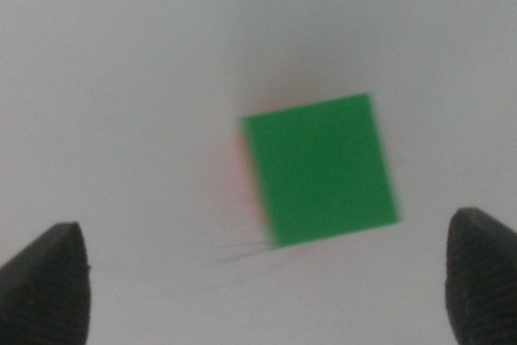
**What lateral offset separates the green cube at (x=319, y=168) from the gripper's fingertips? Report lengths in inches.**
right: 0.7 inches

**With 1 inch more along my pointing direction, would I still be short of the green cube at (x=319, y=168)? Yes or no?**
yes

